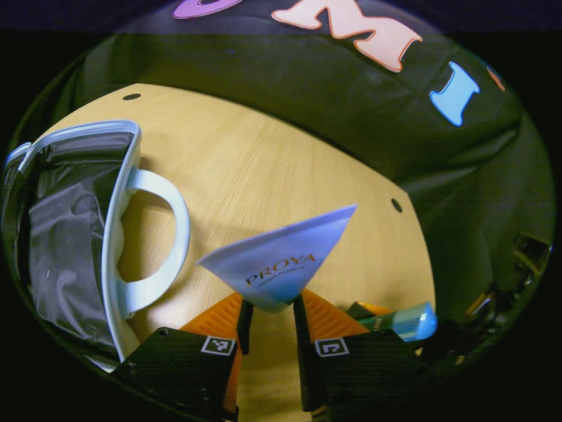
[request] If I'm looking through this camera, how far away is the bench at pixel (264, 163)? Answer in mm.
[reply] 327 mm
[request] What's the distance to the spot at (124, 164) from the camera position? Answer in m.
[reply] 0.128 m
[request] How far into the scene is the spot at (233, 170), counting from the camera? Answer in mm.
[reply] 285 mm
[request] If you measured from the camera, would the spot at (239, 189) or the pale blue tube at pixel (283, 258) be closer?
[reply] the pale blue tube at pixel (283, 258)
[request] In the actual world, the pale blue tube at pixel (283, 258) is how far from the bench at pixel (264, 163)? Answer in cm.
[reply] 27.6 cm
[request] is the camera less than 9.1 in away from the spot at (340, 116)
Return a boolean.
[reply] false
